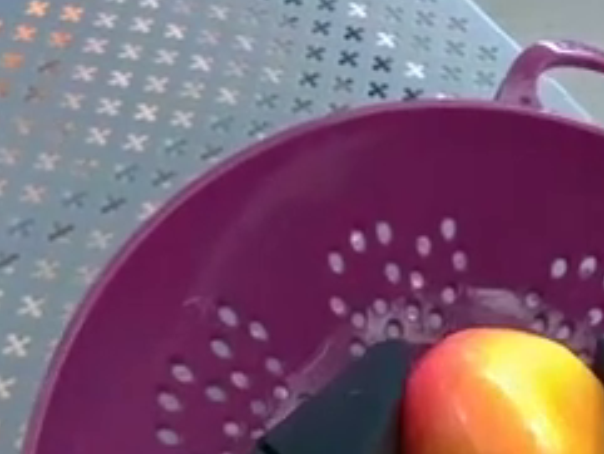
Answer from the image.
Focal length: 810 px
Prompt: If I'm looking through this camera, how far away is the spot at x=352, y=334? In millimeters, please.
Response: 191 mm

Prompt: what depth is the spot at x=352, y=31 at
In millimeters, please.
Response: 275 mm

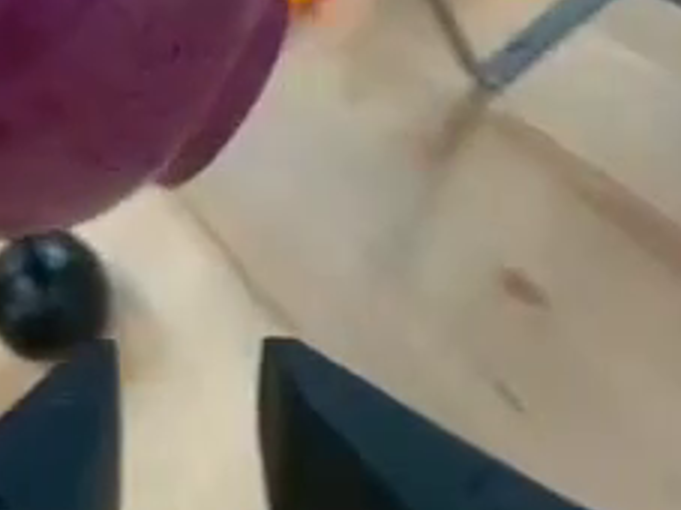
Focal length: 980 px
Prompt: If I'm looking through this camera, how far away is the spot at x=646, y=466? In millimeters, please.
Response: 300 mm

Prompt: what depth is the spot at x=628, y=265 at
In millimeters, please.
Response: 338 mm

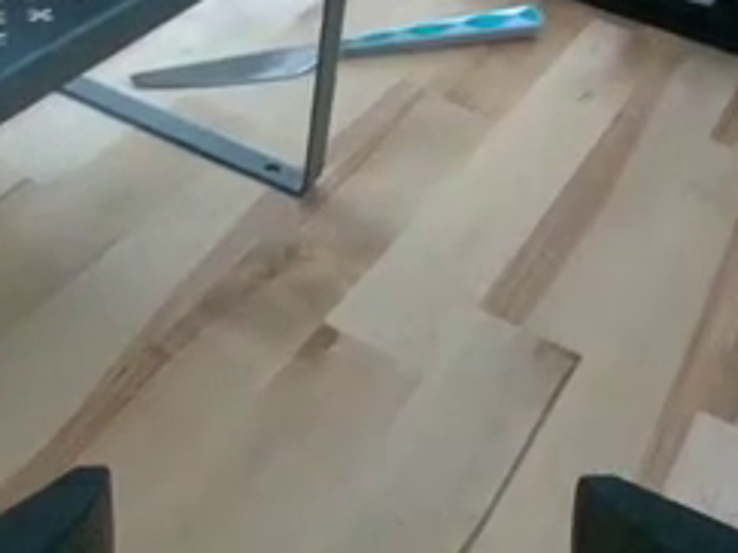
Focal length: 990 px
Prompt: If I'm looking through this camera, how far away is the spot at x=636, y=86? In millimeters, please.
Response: 533 mm

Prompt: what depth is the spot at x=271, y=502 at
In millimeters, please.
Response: 304 mm

